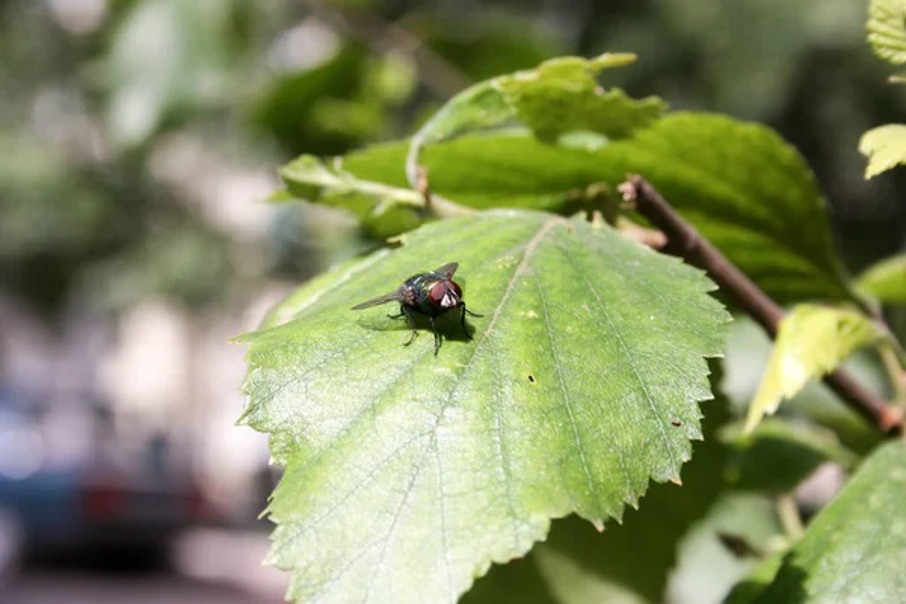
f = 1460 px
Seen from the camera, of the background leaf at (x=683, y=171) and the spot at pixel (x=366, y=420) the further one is the background leaf at (x=683, y=171).
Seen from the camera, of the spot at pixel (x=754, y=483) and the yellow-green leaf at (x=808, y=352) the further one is the spot at pixel (x=754, y=483).
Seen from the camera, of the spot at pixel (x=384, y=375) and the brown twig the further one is the brown twig.
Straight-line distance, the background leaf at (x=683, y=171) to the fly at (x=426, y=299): 3.8 centimetres.
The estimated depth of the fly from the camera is 11.4 centimetres.
